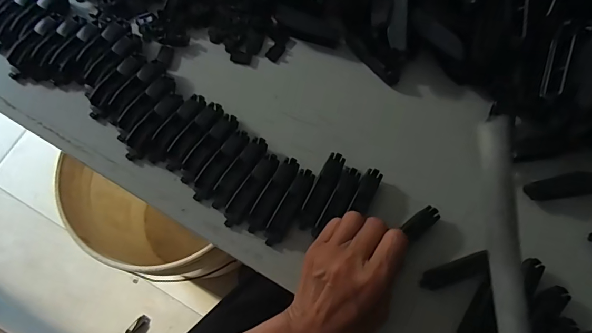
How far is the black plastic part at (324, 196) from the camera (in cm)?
34.8
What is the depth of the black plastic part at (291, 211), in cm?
34.9
